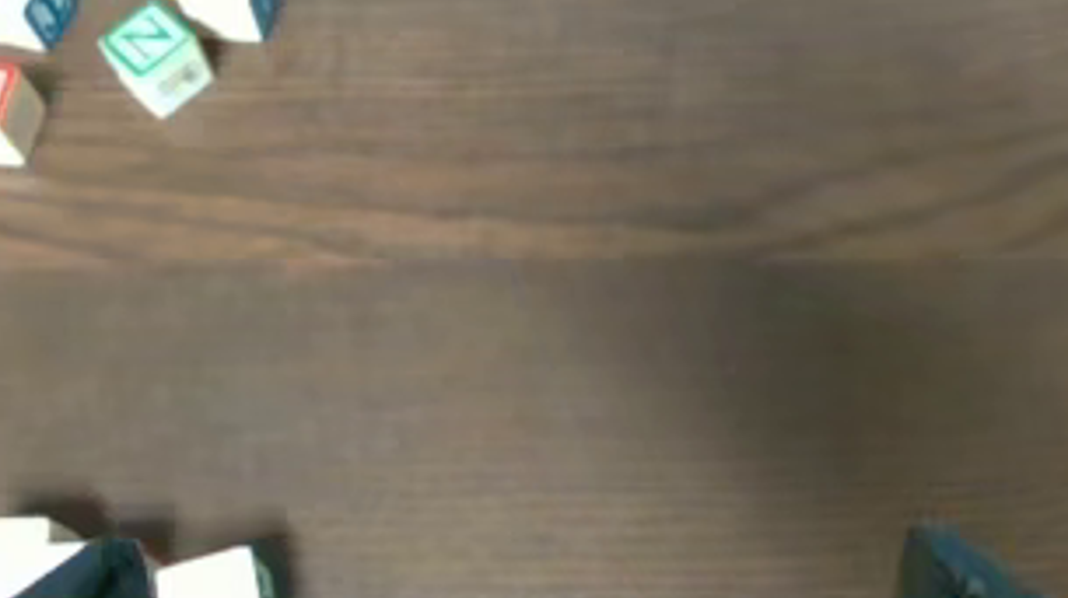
To retreat from the green-faced cube at [148, 47], should a gripper at the image's centre head left or right in the picture?
[1] right
[2] left
Answer:
[1] right
A puck slides from the green-faced cube at [148, 47] horizontally toward the right border of the image. Will it go over the image's central vertical line?
[1] yes
[2] no
Answer:
[1] yes
